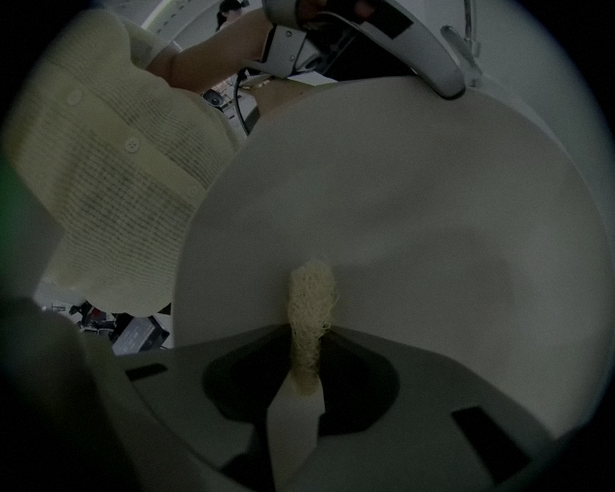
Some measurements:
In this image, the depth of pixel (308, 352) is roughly 0.09 metres.
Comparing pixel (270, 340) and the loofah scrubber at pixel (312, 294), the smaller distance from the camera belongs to pixel (270, 340).
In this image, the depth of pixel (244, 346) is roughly 0.06 metres.
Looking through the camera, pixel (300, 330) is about 0.10 metres away.
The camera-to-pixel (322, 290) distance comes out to 0.10 metres.
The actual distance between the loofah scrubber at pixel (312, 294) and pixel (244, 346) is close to 0.06 metres.
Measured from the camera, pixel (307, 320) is 0.10 metres away.
